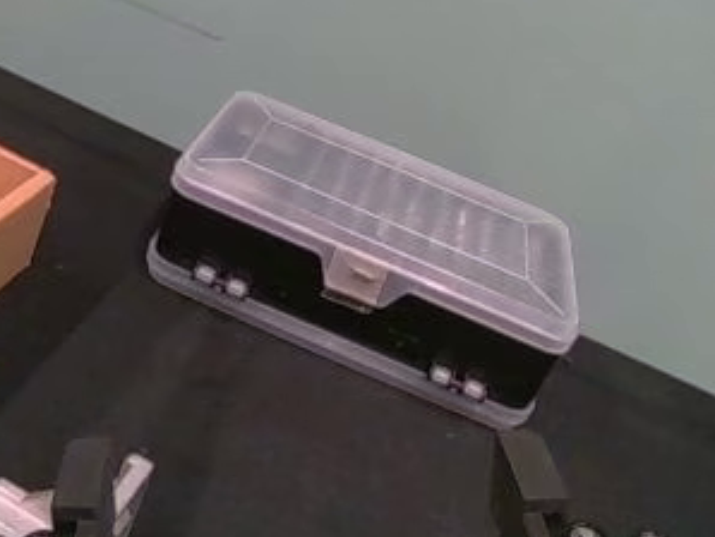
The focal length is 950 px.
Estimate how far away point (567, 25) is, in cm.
64.2
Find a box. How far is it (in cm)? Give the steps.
Location: (418, 276)
Edge pixels: (172, 172), (572, 342)
Apparent size = √((572 − 172)² + (342 − 172)²) = 435 px
True size ≈ 15.3 cm
Depth = focal length × true size / apparent size = 950 × 15.3 / 435 = 33.4 cm
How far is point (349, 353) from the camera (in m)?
0.350
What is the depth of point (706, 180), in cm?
64.7
